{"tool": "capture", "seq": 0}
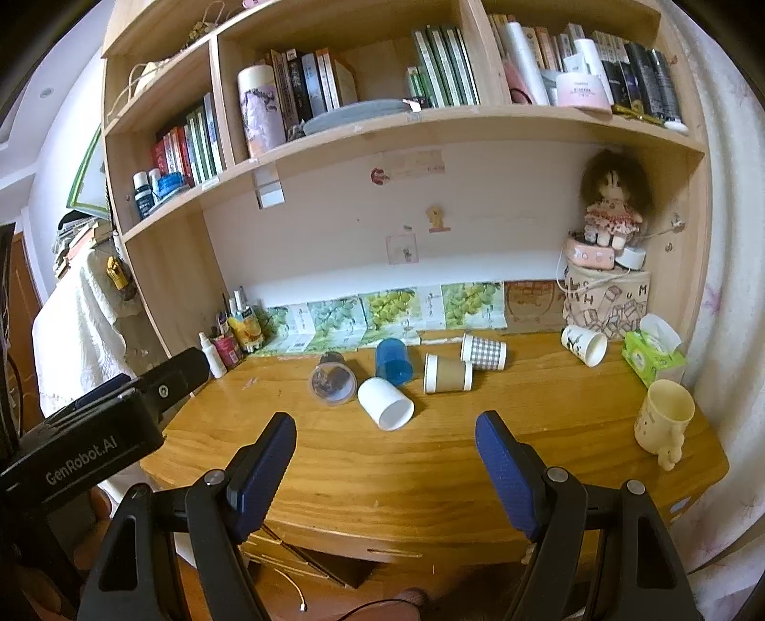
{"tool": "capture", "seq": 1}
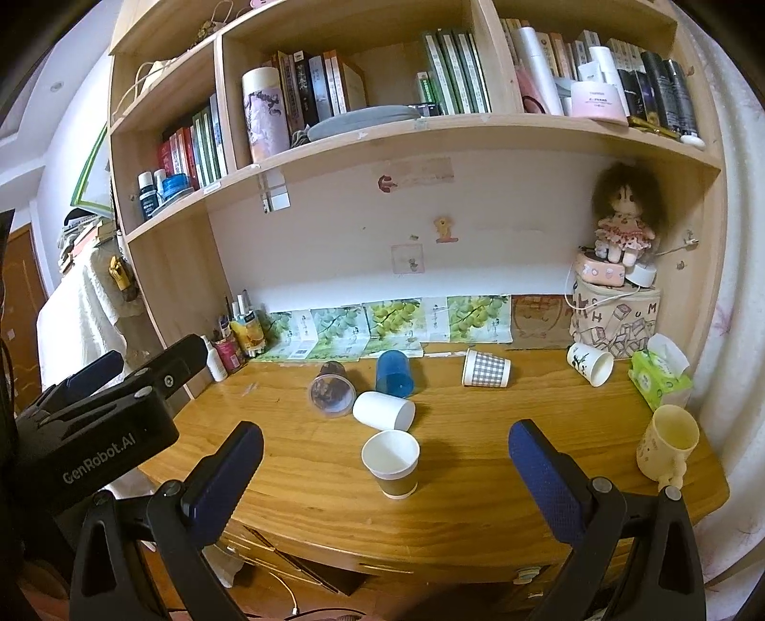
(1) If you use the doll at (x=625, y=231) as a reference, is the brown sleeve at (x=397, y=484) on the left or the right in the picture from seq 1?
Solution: left
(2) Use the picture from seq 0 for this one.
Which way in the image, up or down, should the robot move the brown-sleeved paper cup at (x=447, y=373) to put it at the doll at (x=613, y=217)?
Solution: up
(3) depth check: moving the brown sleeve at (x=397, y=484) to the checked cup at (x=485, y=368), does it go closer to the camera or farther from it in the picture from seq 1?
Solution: farther
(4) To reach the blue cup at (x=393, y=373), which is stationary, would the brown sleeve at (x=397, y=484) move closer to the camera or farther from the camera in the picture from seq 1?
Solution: farther
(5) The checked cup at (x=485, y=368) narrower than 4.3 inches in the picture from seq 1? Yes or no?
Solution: yes
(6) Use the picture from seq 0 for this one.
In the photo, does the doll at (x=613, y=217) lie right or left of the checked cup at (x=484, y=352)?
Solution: right
